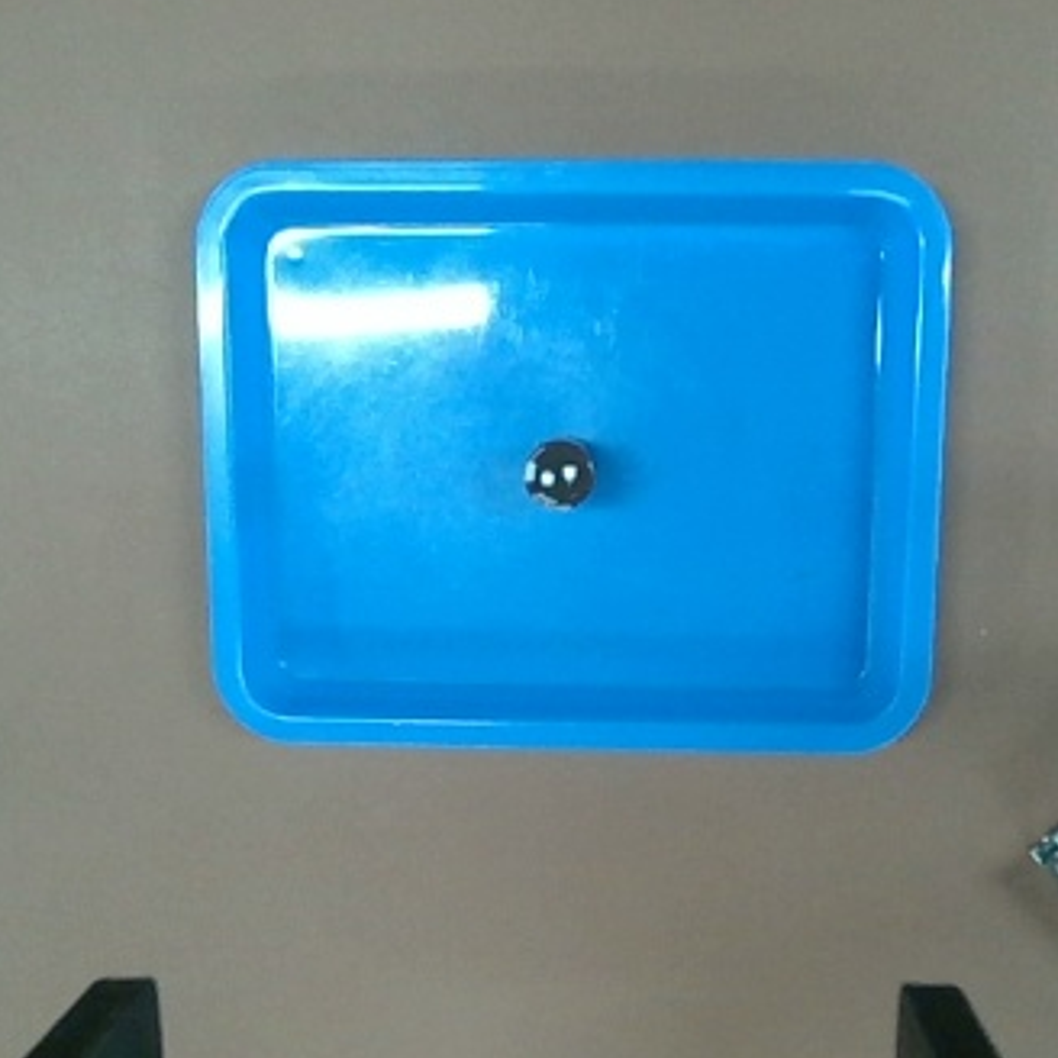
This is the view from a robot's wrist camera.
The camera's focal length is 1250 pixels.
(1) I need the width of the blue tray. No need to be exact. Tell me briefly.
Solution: Best guess: 34 centimetres.
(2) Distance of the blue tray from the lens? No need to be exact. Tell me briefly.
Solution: About 60 centimetres.
